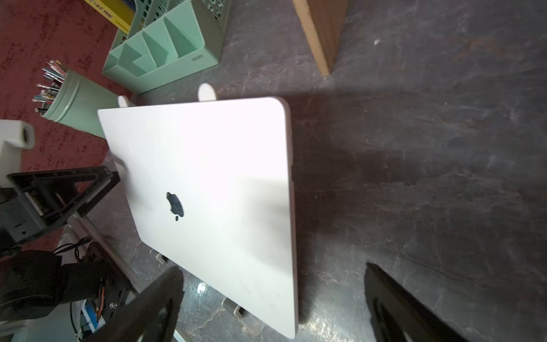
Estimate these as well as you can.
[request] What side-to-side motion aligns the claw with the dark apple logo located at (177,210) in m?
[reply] Left 0.113 metres
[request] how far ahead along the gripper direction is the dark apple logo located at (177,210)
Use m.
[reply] 0.121 metres
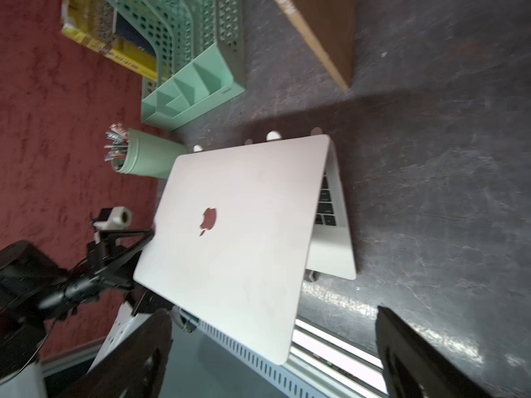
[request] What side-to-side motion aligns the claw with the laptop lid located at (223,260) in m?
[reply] Left 0.056 metres
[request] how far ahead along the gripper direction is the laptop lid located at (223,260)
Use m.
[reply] 0.143 metres
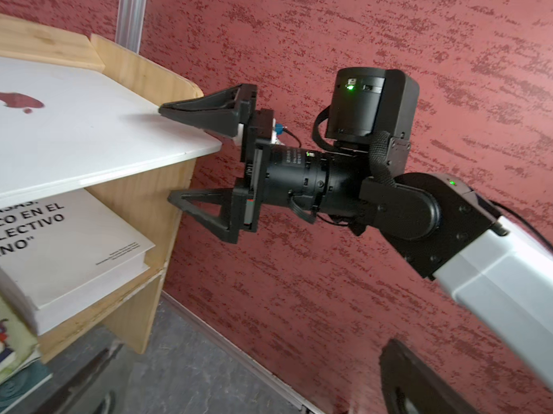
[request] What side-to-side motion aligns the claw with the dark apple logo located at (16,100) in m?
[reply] Left 0.193 metres
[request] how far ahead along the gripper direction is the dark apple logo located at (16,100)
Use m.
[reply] 0.169 metres
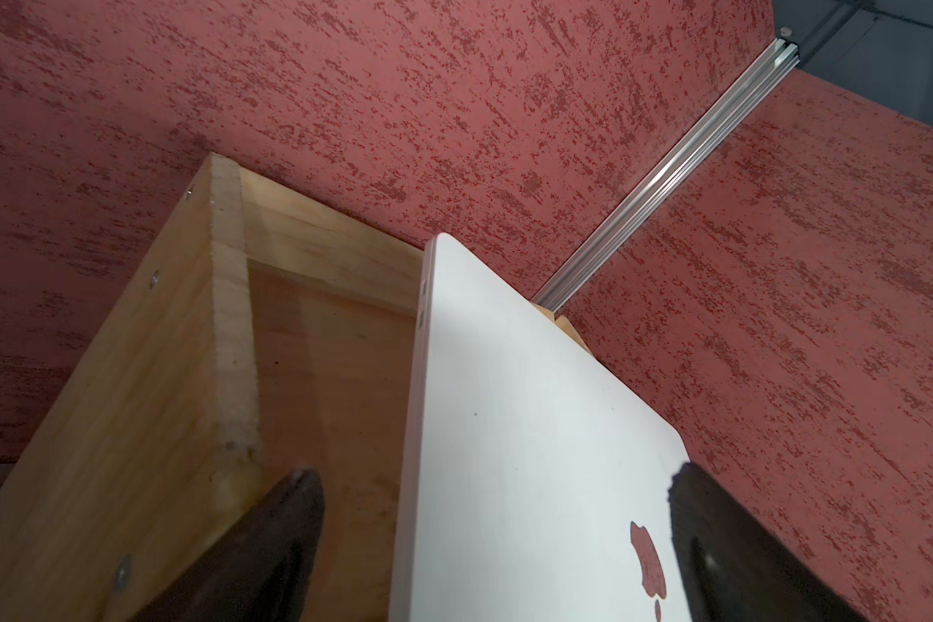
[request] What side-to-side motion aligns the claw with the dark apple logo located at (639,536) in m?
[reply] Right 0.072 metres
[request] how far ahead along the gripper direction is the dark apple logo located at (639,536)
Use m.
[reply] 0.060 metres
